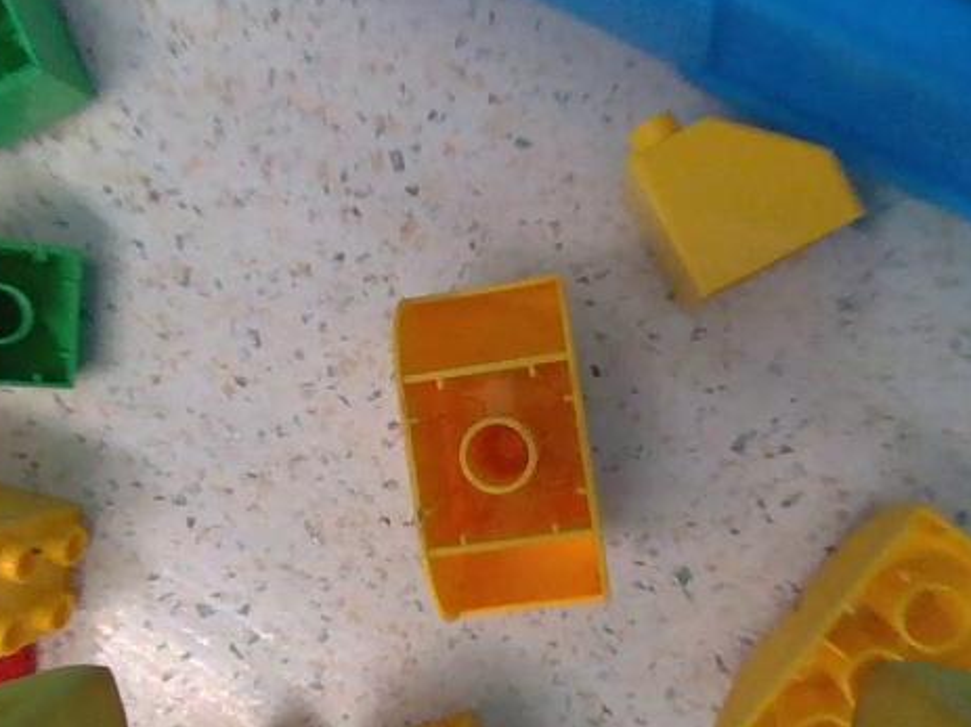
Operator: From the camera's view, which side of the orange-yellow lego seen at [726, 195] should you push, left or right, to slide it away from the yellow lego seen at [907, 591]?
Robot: Right
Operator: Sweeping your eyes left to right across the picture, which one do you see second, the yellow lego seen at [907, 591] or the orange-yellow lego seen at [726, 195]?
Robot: The yellow lego
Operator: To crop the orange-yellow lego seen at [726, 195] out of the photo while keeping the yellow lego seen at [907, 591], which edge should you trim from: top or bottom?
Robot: Top
